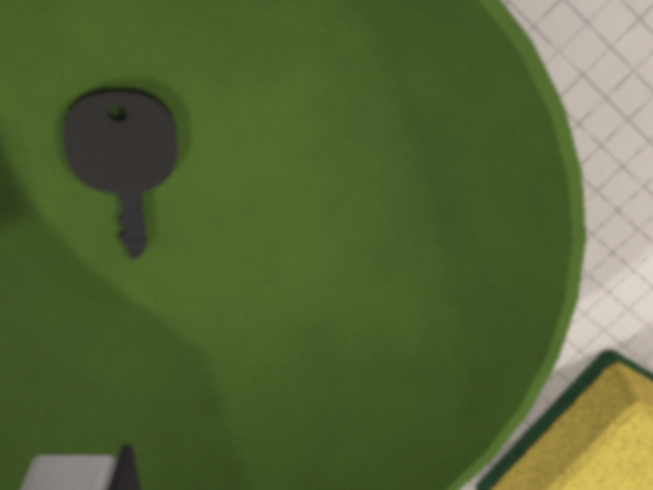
point-to-point distance the bowl at (279, 232)–the key at (121, 151) (centimetres):
4.4
sensor-to-bowl at (279, 232) distance (centimetres):
27.7
camera depth of the key at (121, 151) (centimetres):
25.8
camera range to the spot at (533, 466) (centimetres):
31.4
viewer distance to the spot at (311, 212) (centimetres):
27.5
d_depth(the spot at (67, 296), the spot at (521, 166)) (centimetres):
4.6
